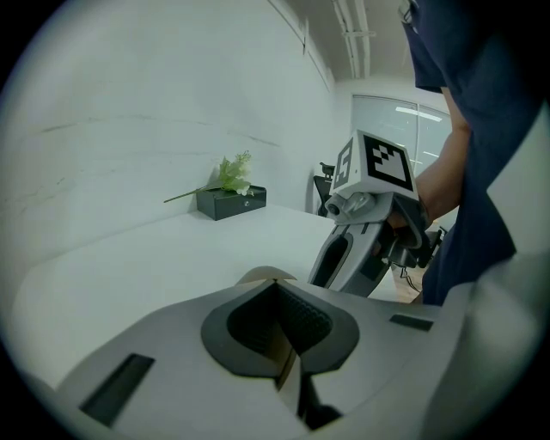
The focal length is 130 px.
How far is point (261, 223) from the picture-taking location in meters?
0.395

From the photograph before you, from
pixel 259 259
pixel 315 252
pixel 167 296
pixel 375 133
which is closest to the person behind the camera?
pixel 167 296

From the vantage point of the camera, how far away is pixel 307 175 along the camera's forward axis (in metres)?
1.237

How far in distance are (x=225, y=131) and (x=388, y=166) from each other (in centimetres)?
53.9

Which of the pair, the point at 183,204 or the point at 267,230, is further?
the point at 183,204

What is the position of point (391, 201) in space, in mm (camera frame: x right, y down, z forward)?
(94, -13, 83)

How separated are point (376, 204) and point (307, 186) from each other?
4.189ft

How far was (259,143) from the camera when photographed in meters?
0.606

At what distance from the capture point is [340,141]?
1.767 meters

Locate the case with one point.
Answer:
(262, 278)

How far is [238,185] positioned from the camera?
1.375 feet

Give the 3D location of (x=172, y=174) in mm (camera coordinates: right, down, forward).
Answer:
(-323, -139, 334)

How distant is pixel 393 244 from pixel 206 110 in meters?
0.581

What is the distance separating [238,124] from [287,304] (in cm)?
62.0

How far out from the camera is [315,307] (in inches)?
2.41

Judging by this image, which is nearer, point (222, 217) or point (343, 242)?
point (343, 242)

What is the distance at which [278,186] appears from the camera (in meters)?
0.867

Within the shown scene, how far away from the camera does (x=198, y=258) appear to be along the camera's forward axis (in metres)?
0.230
